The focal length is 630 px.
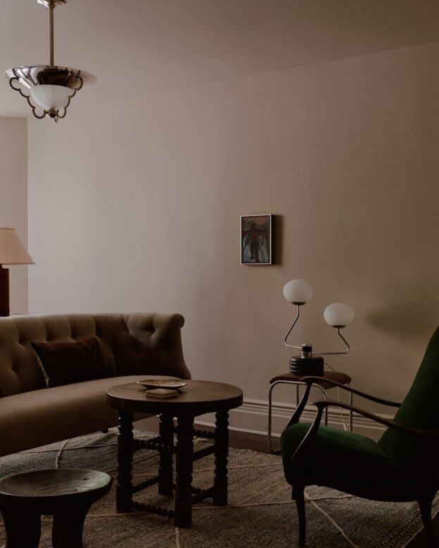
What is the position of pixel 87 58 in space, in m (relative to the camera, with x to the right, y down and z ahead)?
(-0.93, -1.52, 4.48)

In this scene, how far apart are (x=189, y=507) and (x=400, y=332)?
6.47ft

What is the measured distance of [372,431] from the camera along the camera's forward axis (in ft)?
13.7

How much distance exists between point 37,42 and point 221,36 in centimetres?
122

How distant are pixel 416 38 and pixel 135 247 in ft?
9.04

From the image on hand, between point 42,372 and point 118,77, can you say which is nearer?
point 42,372

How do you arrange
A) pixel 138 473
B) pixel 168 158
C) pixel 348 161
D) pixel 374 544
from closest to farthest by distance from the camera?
pixel 374 544 < pixel 138 473 < pixel 348 161 < pixel 168 158

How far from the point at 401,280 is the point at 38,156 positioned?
12.2 feet

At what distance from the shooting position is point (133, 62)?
4.54 meters

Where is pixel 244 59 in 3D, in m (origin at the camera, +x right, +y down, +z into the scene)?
(0.17, -1.50, 4.39)

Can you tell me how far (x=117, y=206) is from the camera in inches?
217

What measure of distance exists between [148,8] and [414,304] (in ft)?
7.97

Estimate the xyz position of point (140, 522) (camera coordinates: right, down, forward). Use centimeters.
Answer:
(-36, 113, 283)

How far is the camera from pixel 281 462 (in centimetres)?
387

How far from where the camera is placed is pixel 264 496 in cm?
318

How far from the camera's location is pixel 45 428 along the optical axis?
10.5 ft

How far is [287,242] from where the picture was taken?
180 inches

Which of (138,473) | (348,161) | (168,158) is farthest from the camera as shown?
(168,158)

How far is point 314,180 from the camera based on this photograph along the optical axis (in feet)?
14.6

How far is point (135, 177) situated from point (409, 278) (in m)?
2.52

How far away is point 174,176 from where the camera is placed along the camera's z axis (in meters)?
5.16

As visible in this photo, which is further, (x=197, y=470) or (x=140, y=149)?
(x=140, y=149)
